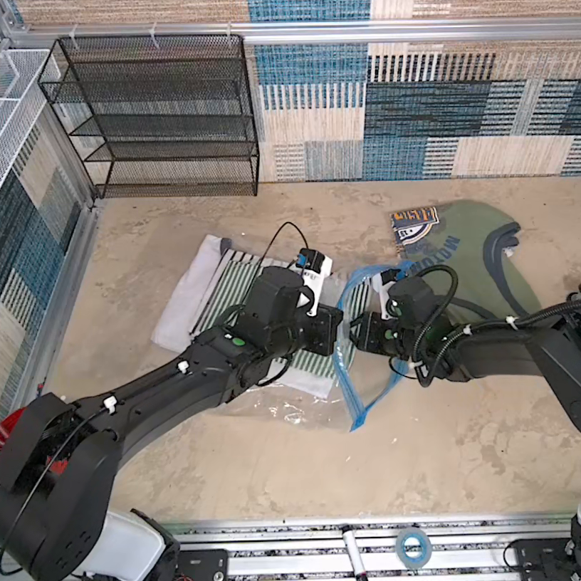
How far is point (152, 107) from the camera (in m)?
1.107
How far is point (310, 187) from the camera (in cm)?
124.2
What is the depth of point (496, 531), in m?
0.818
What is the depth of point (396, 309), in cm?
80.3
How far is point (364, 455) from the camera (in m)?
0.855
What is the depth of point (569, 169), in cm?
125.7
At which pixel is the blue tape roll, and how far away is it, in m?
(404, 536), 0.776 m
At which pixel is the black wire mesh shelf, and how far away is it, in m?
(139, 111), 1.116 m
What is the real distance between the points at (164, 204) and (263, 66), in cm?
38.9
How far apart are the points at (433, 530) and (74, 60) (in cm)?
99.1
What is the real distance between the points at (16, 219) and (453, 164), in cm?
90.5
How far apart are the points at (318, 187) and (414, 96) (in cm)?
29.8
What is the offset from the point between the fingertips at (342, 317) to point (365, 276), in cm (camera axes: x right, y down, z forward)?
4.0, -6.3, 2.9
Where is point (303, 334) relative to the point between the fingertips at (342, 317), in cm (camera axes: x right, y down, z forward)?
-5.6, 0.6, -11.9
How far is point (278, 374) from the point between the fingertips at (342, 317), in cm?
14.6
